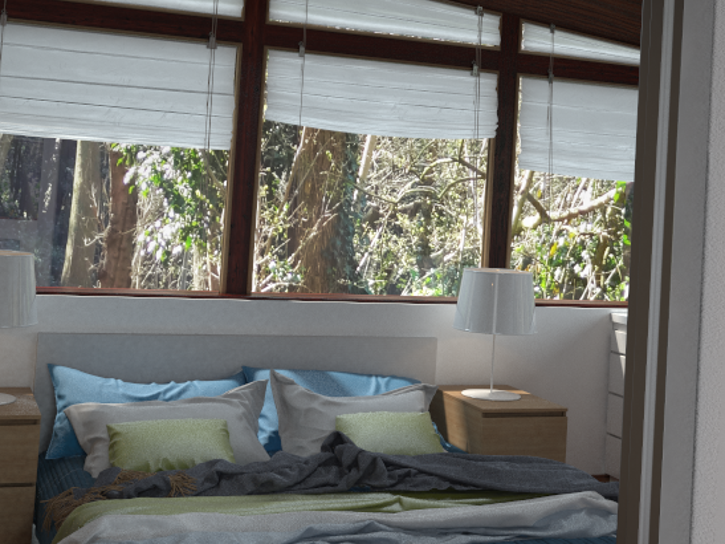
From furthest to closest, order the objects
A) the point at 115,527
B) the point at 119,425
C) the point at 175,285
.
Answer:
the point at 175,285
the point at 119,425
the point at 115,527

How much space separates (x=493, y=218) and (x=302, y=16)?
1437 mm

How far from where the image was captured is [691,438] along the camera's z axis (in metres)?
1.49

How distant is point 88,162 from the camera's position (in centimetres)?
527

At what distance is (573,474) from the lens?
4411mm

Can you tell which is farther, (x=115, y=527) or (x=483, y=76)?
(x=483, y=76)

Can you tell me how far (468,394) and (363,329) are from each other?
0.59 metres

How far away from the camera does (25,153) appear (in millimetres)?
5176

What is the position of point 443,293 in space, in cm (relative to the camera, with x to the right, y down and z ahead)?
(41, 11, 592)

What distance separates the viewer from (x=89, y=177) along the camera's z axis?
5278 mm

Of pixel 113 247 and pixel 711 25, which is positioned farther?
pixel 113 247

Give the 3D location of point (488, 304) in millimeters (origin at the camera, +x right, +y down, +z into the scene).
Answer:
(579, 145, 5346)

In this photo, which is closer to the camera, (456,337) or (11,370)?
(11,370)

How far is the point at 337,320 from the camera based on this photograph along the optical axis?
220 inches

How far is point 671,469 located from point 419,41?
4497 millimetres

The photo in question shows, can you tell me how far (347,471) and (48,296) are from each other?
5.56ft

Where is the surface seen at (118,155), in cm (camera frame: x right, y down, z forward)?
(-112, -53, 532)

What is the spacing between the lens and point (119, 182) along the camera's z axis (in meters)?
5.33

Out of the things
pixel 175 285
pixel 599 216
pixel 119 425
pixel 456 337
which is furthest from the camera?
pixel 599 216

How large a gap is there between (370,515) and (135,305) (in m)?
1.78

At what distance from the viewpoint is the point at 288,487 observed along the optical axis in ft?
13.7

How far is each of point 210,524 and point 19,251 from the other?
1708 millimetres

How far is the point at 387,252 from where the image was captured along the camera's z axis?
5.80 metres
